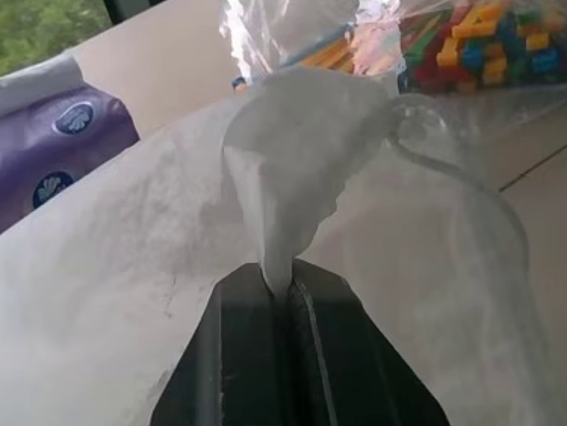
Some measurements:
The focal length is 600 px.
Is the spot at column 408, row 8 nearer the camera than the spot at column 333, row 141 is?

no

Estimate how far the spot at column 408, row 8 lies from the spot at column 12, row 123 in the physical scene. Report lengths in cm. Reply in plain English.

approx 21.9 cm

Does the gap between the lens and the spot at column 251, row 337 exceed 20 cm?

no

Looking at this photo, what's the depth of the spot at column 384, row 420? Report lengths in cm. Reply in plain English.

The spot at column 384, row 420 sits about 6.2 cm away.

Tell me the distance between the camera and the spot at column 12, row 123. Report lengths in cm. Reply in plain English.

Depth: 31.7 cm.

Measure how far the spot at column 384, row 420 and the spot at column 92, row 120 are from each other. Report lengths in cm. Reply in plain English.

~27.5 cm

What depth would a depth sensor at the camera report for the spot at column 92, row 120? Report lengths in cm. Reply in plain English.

30.4 cm or so.

